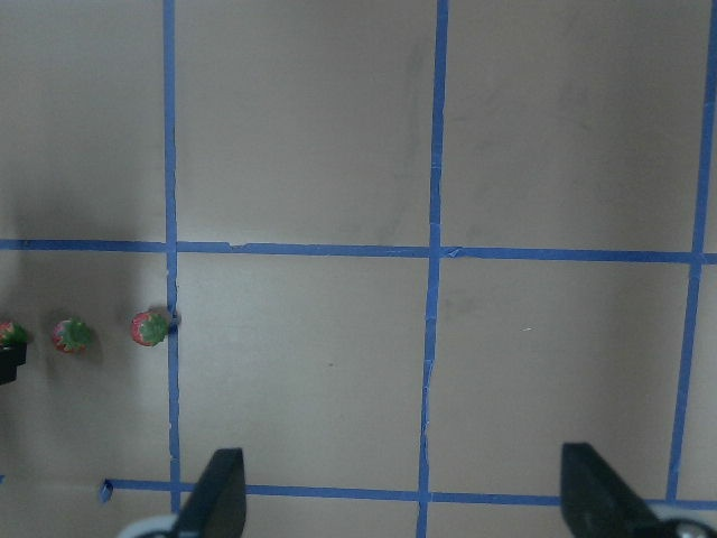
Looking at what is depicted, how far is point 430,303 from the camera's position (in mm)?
479

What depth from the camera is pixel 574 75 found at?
45.3cm

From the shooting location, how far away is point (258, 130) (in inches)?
18.40

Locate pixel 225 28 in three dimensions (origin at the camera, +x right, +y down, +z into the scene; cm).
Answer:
(-11.9, -21.4, 45.9)

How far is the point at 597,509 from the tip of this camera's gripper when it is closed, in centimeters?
5.8

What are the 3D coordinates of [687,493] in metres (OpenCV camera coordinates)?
(0.311, 0.212, 0.491)

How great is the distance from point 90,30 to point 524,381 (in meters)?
0.508

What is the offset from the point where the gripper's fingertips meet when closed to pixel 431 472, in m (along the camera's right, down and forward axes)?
(0.057, 0.135, 0.337)

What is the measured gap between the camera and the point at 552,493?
496 millimetres

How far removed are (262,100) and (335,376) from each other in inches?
10.27

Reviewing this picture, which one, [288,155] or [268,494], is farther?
[268,494]

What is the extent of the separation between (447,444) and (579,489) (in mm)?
377

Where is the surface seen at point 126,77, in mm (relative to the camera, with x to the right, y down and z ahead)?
(-210, -174, 466)

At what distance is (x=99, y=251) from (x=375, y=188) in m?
0.264

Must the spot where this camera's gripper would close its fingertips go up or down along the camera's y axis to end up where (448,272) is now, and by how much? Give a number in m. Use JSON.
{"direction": "up", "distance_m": 0.056}

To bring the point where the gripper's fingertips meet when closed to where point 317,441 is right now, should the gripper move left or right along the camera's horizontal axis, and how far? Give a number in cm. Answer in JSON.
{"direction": "left", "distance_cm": 5.3}

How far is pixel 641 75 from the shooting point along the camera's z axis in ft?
1.478

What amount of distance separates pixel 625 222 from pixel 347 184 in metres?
0.252

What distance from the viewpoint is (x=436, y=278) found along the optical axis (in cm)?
47.7

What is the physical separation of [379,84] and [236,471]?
0.392m

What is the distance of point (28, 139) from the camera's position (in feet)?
1.559

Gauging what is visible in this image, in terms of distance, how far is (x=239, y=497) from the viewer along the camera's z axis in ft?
0.461

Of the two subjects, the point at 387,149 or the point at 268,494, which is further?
the point at 268,494

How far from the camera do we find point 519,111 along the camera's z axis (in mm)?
458
